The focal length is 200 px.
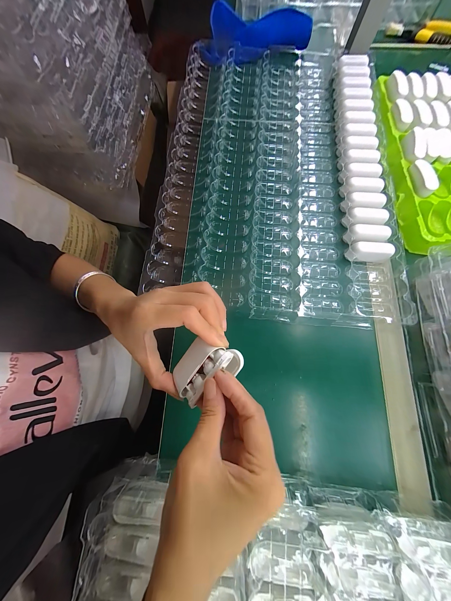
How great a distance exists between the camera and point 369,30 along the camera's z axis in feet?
1.310

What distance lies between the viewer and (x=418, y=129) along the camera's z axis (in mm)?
342

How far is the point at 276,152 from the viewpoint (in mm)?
375

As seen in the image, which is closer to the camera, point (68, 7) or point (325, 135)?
point (325, 135)

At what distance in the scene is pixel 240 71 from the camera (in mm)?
421

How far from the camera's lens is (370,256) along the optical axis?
30.5cm

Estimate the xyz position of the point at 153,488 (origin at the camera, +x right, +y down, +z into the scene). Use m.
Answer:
(-0.085, 0.223, 0.233)

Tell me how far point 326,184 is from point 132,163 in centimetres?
74.6

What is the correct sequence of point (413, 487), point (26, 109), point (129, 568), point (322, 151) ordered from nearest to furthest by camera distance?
point (129, 568) < point (413, 487) < point (322, 151) < point (26, 109)

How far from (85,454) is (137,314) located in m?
0.165

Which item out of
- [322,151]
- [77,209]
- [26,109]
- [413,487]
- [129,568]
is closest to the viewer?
[129,568]

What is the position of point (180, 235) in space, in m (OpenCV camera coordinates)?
(-0.076, -0.111, 0.334)

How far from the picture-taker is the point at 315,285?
12.20 inches

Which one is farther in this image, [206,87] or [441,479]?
[206,87]

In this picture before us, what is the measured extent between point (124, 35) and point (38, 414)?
1.130m

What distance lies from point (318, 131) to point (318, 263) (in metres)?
0.288

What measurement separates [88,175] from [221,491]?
100.4 centimetres

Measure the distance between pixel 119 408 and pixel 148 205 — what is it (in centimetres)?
93.8

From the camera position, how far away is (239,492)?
11.9 centimetres

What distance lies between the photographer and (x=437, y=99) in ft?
1.212

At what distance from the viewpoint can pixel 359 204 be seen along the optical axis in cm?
32.1

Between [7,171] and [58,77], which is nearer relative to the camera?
[58,77]

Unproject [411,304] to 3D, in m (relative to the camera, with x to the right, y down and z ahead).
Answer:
(0.259, 0.006, 0.273)
